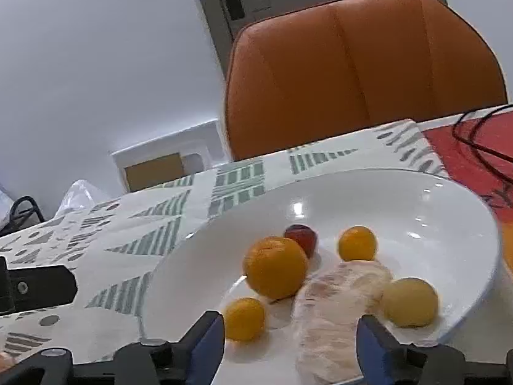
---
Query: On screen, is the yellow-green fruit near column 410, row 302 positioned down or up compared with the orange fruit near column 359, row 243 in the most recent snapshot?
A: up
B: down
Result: B: down
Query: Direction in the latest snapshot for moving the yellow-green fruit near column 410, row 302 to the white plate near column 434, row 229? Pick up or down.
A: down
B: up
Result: B: up
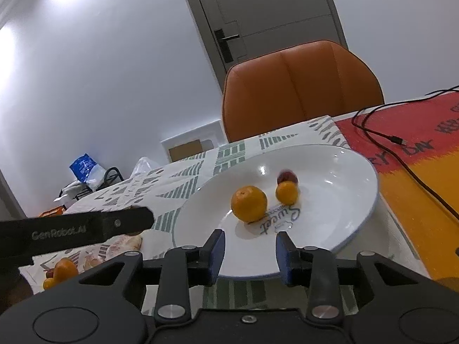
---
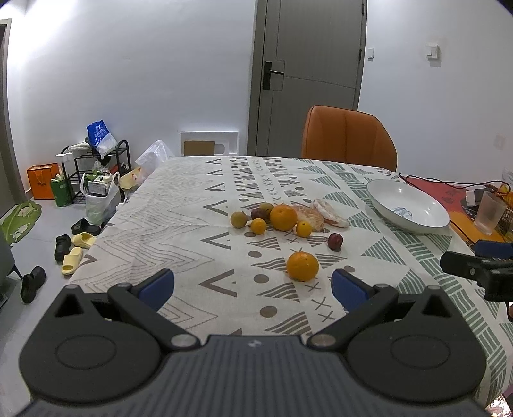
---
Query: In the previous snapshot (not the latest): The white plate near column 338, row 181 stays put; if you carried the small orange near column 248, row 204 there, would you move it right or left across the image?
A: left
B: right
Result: B: right
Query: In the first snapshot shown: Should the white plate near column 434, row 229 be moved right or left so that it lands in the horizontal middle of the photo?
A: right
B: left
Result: B: left
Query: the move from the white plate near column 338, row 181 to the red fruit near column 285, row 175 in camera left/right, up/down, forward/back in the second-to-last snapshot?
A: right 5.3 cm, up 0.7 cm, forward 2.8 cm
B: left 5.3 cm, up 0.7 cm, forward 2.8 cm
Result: B: left 5.3 cm, up 0.7 cm, forward 2.8 cm
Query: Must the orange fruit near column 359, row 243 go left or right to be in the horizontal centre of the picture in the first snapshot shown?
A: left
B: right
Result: A: left
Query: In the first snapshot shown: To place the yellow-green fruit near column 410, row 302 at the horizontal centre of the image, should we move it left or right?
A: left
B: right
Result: A: left
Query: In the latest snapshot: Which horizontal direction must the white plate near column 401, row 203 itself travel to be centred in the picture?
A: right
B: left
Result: B: left
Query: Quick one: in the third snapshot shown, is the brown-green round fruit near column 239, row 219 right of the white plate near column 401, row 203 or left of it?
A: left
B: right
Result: A: left
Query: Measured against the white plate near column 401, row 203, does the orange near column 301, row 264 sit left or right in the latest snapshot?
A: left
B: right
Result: A: left
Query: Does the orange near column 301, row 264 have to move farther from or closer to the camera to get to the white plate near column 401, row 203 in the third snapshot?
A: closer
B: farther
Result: B: farther
